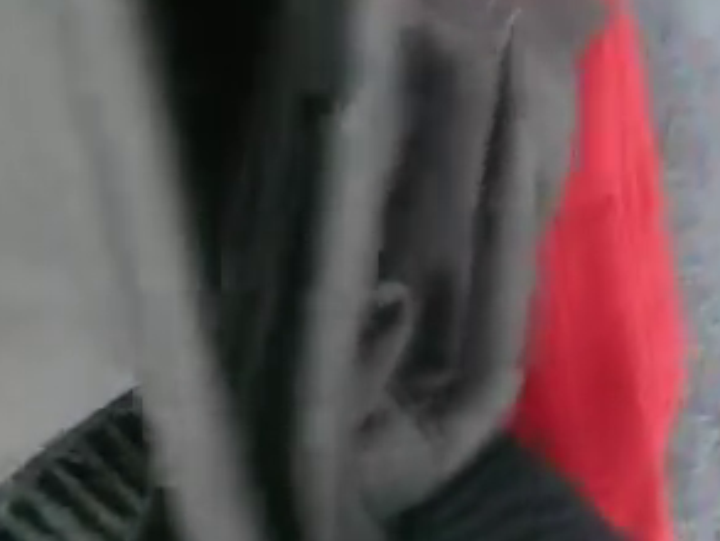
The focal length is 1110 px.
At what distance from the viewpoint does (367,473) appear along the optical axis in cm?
9.6

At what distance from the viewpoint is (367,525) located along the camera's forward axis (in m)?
0.10

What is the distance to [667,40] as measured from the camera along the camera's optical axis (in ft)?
0.62

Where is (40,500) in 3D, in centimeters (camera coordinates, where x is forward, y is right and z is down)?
(8.8, -2.5, 1.8)

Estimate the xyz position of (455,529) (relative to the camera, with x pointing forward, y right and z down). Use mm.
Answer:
(88, 7, 20)

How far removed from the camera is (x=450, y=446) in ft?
0.32

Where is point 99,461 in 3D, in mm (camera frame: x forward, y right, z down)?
(94, -22, 16)

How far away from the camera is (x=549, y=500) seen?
3.58 inches

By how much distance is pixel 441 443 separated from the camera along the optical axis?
9.8cm

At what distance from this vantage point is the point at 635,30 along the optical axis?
18.8 centimetres

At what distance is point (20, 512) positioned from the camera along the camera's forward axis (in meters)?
0.09

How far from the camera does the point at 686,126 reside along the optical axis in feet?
0.63
